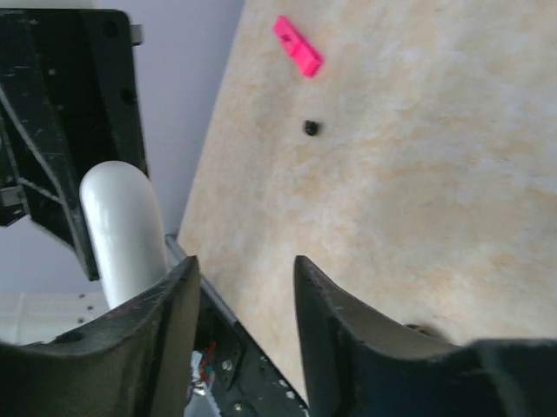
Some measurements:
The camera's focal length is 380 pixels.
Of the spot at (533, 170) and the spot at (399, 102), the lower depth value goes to the spot at (533, 170).
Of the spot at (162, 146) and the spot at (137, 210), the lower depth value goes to the spot at (137, 210).
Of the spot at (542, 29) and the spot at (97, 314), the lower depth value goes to the spot at (542, 29).
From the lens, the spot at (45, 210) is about 18.6cm away.
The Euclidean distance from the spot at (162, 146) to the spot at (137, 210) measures 67.3cm.
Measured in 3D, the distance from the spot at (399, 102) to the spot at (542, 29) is 11.7cm.
